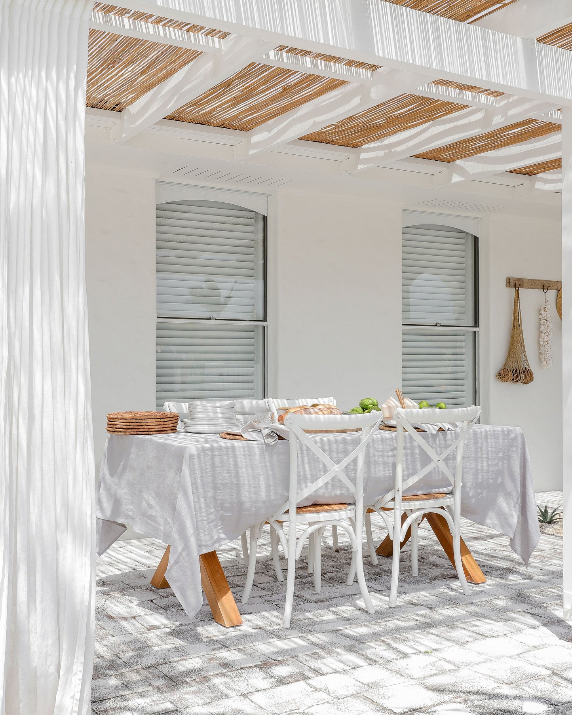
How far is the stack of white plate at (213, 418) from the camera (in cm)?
371.3
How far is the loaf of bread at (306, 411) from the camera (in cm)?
372.3
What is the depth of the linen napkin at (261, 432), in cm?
336.3
